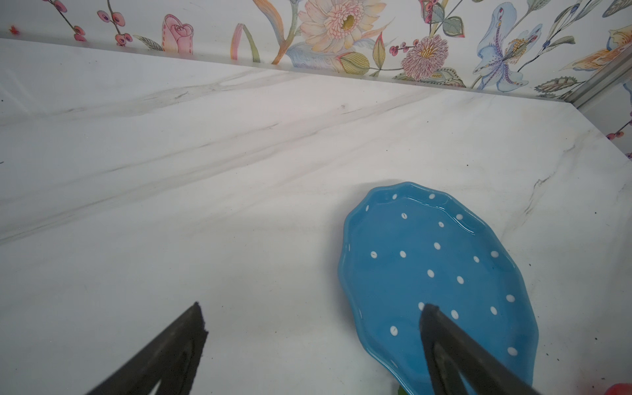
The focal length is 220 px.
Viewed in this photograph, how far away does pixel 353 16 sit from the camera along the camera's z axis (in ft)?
1.196

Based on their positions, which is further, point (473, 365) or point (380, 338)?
point (380, 338)

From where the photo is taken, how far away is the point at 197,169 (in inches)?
9.79

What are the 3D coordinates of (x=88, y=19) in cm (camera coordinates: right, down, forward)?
(-33.4, -24.0, 32.8)

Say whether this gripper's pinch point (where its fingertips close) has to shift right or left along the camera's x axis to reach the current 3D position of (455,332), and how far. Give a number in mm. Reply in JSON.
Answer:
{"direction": "right", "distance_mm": 49}

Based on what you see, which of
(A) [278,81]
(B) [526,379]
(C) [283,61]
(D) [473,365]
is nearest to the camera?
(D) [473,365]

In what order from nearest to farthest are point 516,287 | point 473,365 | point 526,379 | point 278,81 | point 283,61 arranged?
point 473,365, point 526,379, point 516,287, point 278,81, point 283,61

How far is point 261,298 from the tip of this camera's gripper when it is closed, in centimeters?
11.6

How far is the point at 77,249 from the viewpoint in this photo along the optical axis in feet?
0.617

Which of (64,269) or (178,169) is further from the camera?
(178,169)

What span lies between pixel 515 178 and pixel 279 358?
41.1 centimetres

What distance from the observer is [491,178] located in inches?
13.24

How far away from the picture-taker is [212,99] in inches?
12.15

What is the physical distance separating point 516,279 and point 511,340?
0.055m

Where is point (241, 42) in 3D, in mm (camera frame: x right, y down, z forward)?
(-122, -238, 376)

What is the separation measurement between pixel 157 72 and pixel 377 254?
1.226 feet

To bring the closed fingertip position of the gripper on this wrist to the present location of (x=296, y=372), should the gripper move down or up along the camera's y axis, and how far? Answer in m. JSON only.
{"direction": "down", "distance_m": 0.082}

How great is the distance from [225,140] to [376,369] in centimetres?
27.4

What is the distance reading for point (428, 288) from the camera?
218 millimetres

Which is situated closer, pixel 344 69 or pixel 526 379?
pixel 526 379

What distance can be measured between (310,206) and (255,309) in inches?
4.35

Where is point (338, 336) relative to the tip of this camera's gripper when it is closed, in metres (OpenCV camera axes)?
(0.022, 0.066, 0.096)

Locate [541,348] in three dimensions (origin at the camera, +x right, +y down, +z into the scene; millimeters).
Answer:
(227, 145, 220)

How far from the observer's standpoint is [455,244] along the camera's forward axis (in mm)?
248

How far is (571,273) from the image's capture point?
0.275 metres

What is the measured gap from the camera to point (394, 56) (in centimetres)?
42.5

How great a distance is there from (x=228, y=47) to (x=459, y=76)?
0.473m
